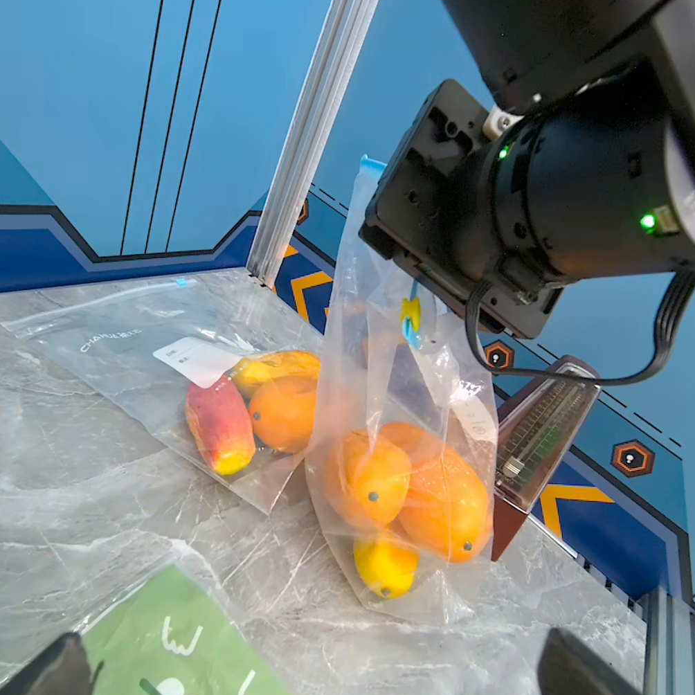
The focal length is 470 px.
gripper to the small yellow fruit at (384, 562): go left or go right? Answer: right
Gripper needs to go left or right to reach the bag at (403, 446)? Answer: right
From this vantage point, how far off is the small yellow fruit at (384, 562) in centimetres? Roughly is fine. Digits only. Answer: 38
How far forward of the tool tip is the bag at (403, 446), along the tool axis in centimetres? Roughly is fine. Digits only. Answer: 23
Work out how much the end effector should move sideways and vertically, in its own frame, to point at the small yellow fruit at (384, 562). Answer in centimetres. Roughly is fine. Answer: 5 to the right, 20 down
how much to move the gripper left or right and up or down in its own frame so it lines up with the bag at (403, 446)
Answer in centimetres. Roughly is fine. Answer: 6 to the right, 10 down
